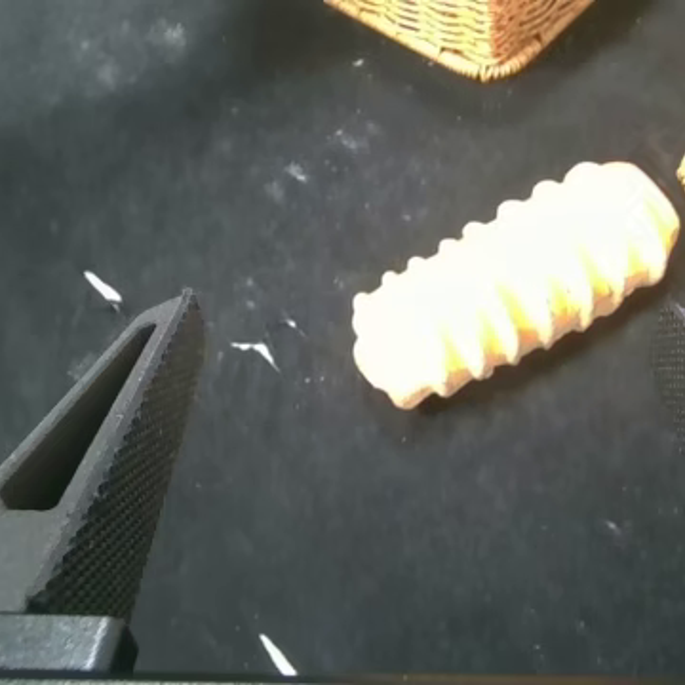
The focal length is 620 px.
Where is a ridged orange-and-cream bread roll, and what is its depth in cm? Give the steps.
Location: (539, 273)
Edge pixels: (362, 374), (663, 195)
Span in pixels = √((663 - 362)² + (374 - 195)²) = 350 px
Real span ≈ 14.6 cm
Distance from the camera = focal length · real span / span in pixels = 620 · 14.6 / 350 = 25.9 cm
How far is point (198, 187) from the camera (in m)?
0.35
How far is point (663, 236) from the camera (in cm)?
25.4
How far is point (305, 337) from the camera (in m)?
0.29
